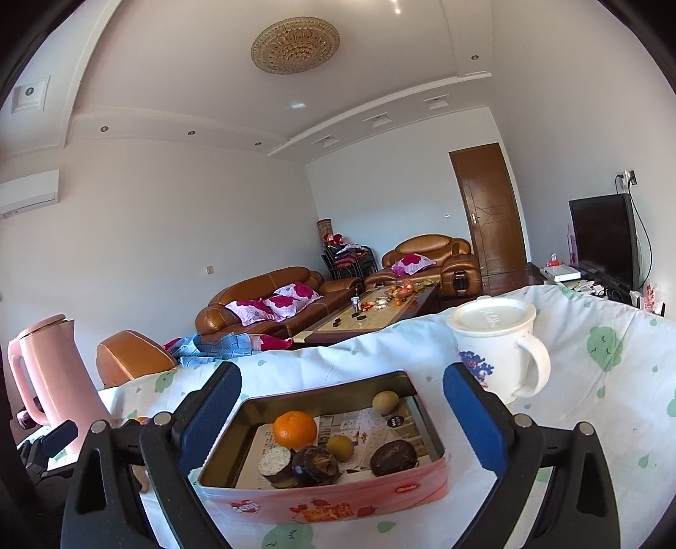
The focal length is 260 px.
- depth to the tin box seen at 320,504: 0.5ft
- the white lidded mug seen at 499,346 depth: 0.7ft
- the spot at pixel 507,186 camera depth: 10.8ft
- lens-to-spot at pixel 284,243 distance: 12.9ft
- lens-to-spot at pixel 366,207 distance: 14.4ft
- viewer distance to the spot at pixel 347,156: 14.1ft
